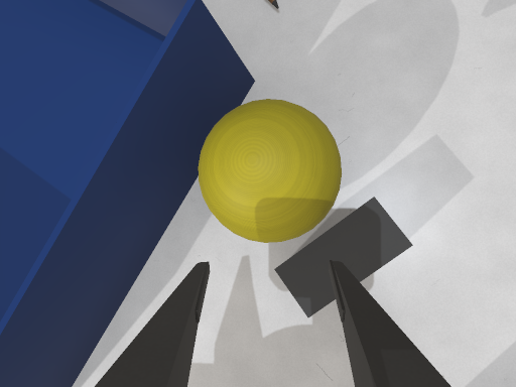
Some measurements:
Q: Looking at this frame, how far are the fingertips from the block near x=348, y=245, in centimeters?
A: 6.6
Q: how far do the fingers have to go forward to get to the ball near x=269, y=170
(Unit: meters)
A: 0.037
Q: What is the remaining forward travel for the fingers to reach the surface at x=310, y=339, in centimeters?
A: 5.1
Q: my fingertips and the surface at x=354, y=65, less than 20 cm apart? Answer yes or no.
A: yes
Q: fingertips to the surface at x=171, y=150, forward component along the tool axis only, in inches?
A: 2.9
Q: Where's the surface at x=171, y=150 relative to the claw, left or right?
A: left
